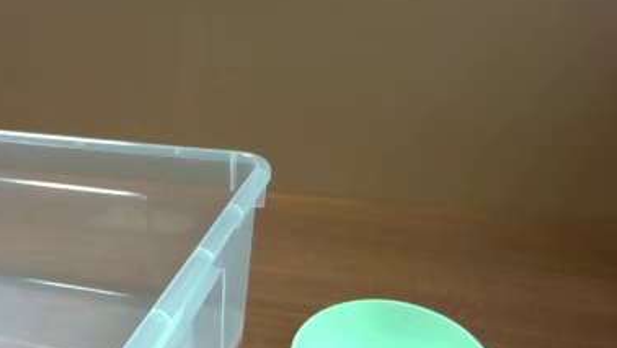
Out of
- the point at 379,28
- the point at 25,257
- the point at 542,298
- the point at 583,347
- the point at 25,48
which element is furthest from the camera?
the point at 25,48

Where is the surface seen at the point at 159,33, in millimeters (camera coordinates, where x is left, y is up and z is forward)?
(166, 155, 583)

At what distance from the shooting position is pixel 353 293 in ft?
1.494

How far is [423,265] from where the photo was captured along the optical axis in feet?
1.647

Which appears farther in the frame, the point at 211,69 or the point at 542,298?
the point at 211,69

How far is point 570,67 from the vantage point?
0.566 metres

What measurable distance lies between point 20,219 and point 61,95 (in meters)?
0.248

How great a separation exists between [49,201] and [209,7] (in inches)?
10.83

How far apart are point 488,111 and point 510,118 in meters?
0.024

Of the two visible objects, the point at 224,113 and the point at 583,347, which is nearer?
the point at 583,347

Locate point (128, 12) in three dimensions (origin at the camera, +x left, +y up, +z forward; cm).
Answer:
(19.8, 17.7, 57.7)

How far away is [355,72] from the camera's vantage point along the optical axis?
22.97 inches

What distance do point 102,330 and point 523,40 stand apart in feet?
1.585

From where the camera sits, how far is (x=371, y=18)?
0.561m

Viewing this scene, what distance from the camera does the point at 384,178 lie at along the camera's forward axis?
62.7 cm

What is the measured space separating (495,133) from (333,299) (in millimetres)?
282

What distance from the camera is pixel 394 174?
2.047ft

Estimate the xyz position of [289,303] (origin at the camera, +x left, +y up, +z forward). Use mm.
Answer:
(16, -107, 435)

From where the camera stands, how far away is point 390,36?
567 mm

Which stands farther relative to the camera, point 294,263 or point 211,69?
point 211,69

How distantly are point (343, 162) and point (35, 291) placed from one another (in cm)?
35.3

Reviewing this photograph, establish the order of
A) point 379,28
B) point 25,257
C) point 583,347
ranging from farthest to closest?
point 379,28 → point 25,257 → point 583,347

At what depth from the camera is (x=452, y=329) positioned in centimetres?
34.4
